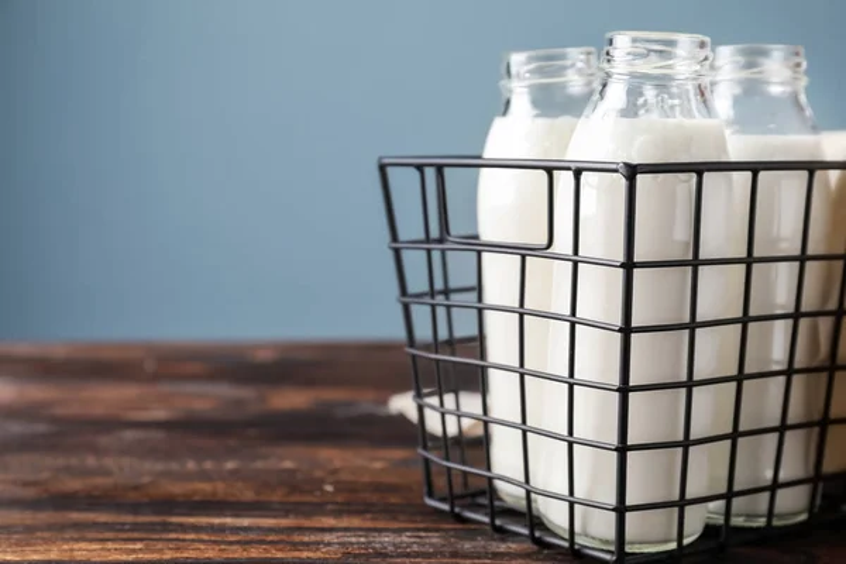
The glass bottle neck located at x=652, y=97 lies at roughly 24.7 in from the camera.
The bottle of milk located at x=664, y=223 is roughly 2.7 in across.
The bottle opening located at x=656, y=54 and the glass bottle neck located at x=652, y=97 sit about 0.7 in from each other.
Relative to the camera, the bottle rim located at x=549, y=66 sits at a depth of 27.1 in.
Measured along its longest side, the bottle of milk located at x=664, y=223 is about 8.1 in.
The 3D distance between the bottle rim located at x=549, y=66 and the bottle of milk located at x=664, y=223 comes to 4.5 in.
